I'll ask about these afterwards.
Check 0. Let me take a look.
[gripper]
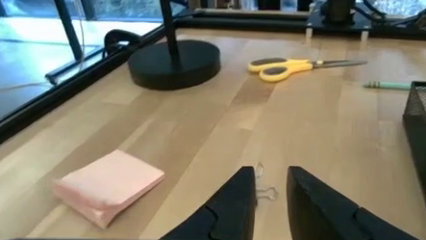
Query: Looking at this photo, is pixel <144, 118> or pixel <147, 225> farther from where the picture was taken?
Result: Pixel <144, 118>.
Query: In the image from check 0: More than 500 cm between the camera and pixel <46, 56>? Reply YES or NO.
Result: NO.
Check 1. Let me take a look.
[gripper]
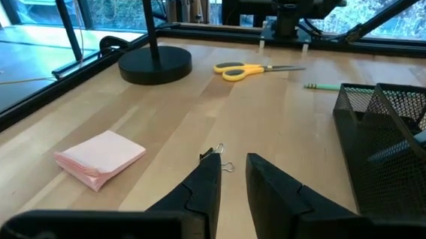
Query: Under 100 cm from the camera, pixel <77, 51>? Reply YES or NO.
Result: NO.
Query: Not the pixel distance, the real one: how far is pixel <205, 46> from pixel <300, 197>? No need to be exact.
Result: 64 cm.
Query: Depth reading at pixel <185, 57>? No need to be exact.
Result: 52 cm.
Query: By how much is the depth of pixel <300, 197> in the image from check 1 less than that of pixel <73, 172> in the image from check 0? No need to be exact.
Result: 26 cm.
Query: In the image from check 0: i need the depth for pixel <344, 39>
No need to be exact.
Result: 61 cm.
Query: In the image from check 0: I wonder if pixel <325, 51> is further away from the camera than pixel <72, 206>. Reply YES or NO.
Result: YES.
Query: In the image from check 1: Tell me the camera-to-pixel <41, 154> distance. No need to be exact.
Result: 31 cm.
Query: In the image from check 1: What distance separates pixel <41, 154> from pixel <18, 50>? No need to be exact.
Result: 397 cm.
